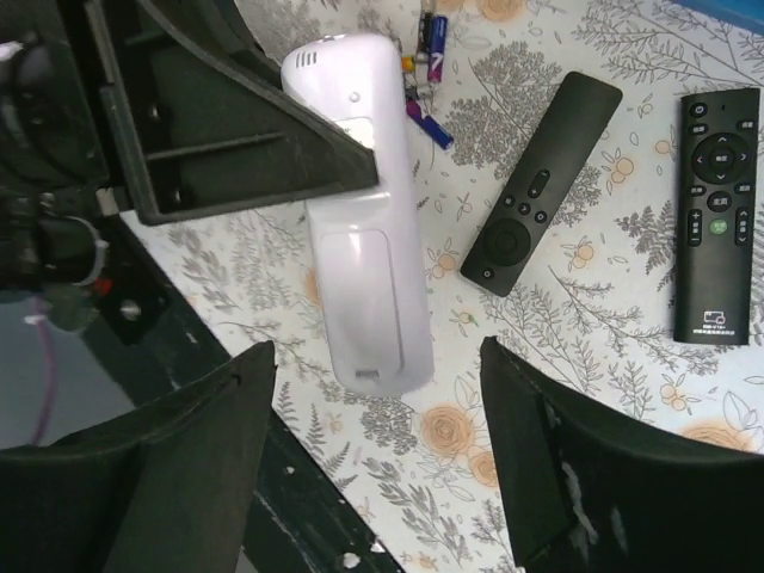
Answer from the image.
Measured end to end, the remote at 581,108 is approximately 14.9 cm.
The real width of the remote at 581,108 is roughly 3.7 cm.
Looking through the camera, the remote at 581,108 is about 29.7 cm away.
